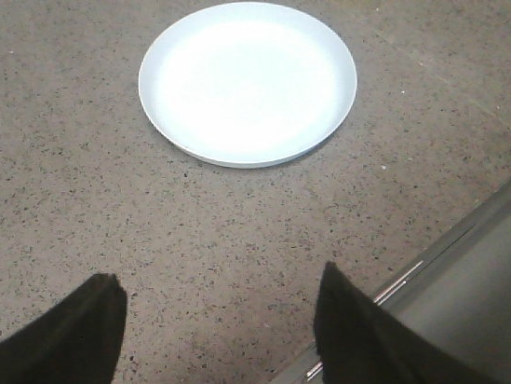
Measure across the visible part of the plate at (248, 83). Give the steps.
Physical size: about 18.1 cm
Opposite edges: (139, 84), (356, 84)
Apparent size = 356 - 139 = 217 px
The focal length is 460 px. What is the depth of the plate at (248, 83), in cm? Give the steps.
Distance from the camera = focal length * physical size / apparent size = 460 * 18.1 / 217 = 38.4 cm
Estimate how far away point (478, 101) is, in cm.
38.7
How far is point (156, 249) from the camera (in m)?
0.331
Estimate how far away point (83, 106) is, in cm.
40.3
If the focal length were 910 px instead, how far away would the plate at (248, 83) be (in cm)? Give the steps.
Distance from the camera = focal length * physical size / apparent size = 910 * 18.1 / 217 = 75.9 cm
